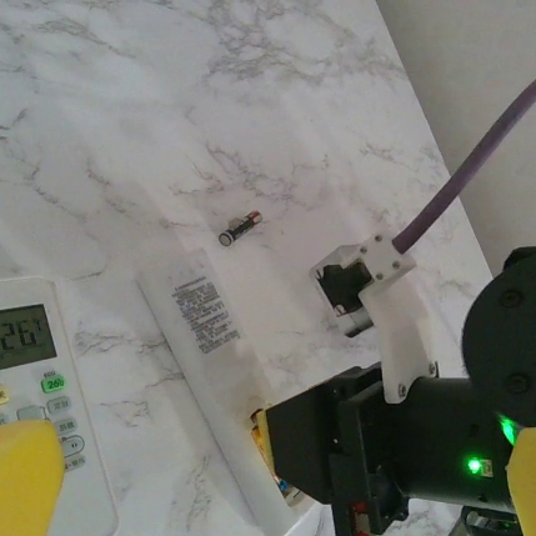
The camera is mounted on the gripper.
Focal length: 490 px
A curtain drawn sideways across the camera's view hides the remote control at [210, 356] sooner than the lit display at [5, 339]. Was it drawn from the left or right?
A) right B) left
A
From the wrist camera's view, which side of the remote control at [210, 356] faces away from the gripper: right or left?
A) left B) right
A
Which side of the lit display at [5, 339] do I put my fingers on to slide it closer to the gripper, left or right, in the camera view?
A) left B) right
A
